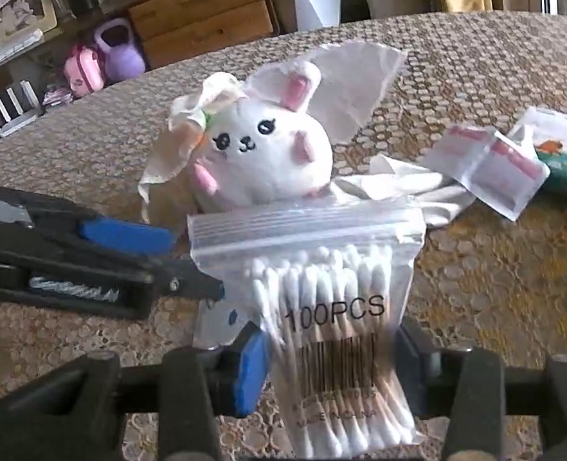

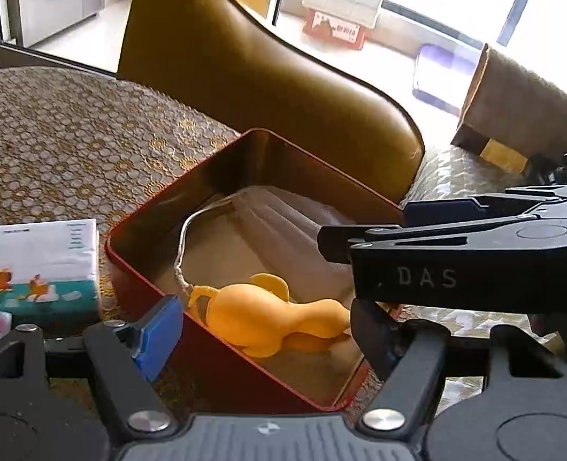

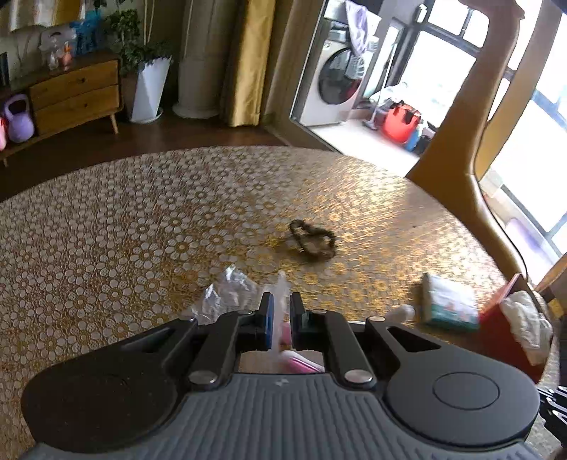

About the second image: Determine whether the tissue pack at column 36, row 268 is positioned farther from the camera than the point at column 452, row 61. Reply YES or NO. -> NO
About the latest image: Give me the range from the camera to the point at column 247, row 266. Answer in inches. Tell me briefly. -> Somewhere near 13.0 inches.
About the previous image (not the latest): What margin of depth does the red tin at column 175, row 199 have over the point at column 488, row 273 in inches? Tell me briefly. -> About 7.5 inches.
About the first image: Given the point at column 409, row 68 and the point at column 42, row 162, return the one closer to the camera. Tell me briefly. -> The point at column 409, row 68, by the look of it.
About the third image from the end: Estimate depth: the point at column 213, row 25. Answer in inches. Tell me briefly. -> Approximately 65.4 inches.
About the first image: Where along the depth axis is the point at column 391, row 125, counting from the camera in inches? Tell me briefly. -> About 17.5 inches.
